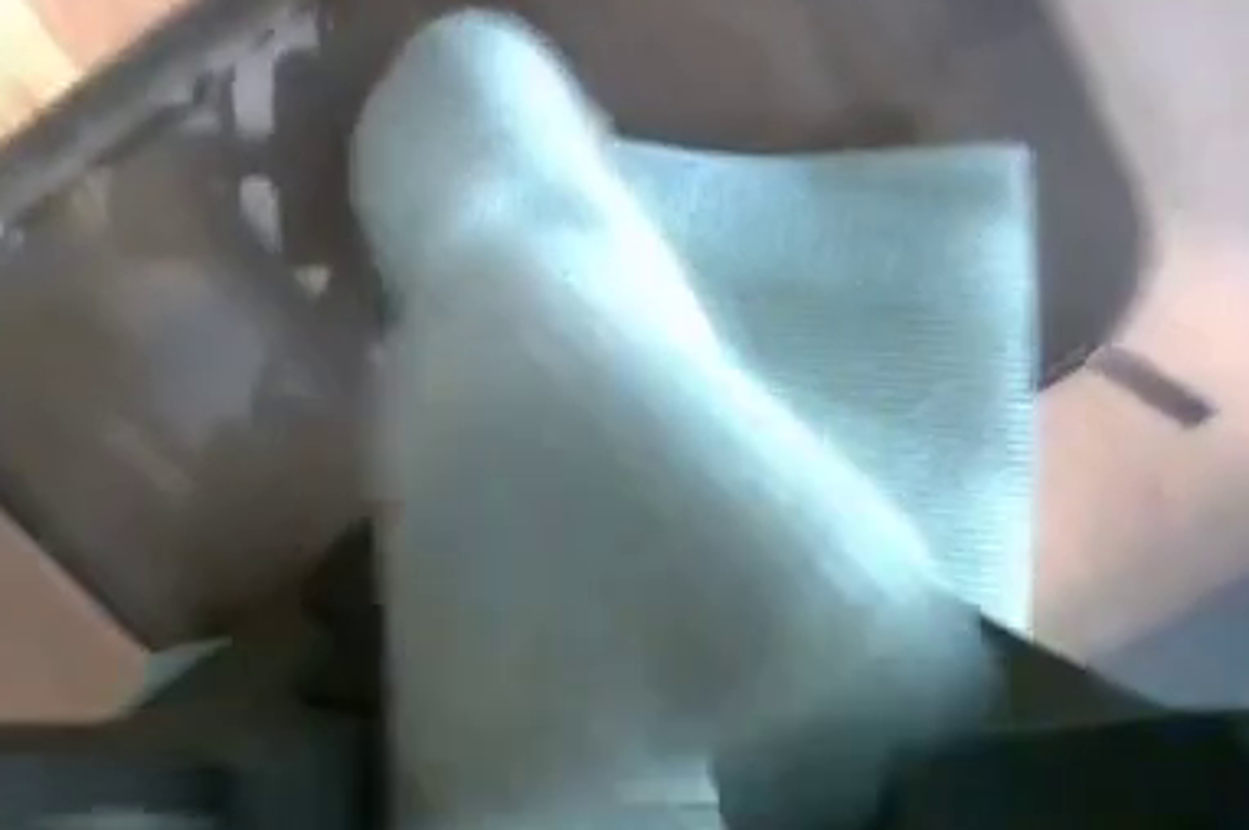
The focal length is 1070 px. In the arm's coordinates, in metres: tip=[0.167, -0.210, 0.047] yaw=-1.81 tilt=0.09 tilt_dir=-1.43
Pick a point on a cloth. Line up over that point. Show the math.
Cloth: at (671, 416)
Spot straight below the gripper: (584, 491)
Error right in the image ≈ 0.004 m
Error up in the image ≈ 0.015 m
Image right, in the arm's axes = (cos(yaw), sin(yaw)) = (cos(-1.81), sin(-1.81)) = (-0.237, -0.972)
Image up, in the arm's axes = (-sin(yaw), cos(yaw)) = (0.972, -0.237)
Move = error right × image right + error up × image up = 0.004 × (-0.237, -0.972) + 0.015 × (0.972, -0.237) = (0.014, -0.007) m
Goal = tip + move = (0.167, -0.210) + (0.014, -0.007) = (0.181, -0.217) m
Length of the move = √(0.014² + (-0.007)²) = 0.016 m
Lined up to begin with (within 0.02 m)? 0.016 < 0.02, so yes
